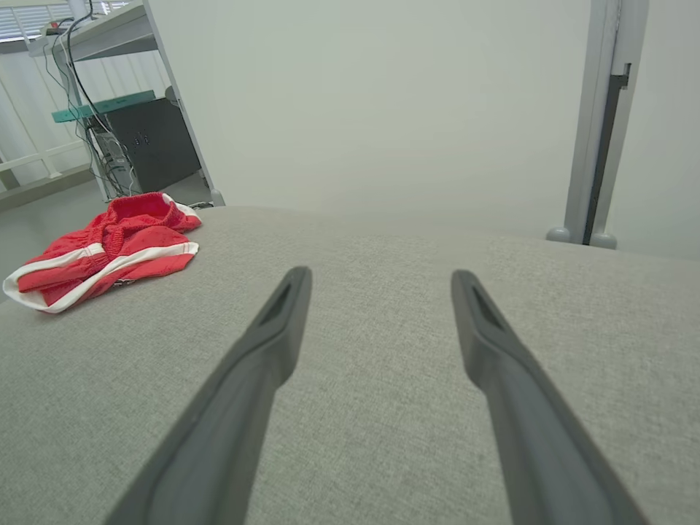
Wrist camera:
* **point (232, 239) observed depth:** 0.48 metres
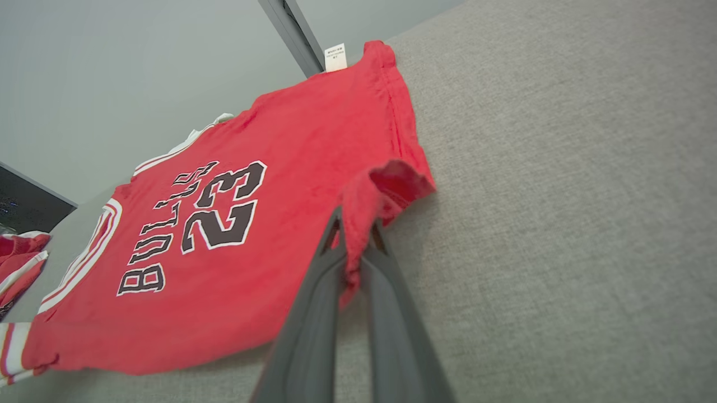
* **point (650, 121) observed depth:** 0.13 metres
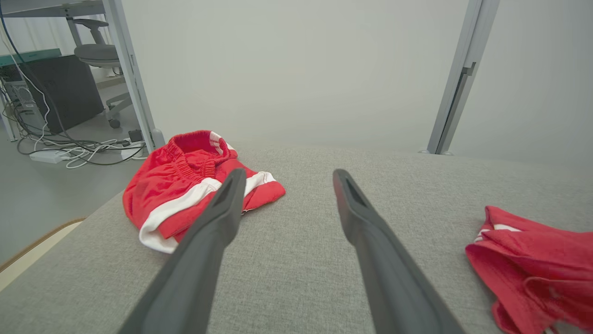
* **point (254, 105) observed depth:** 0.74 metres
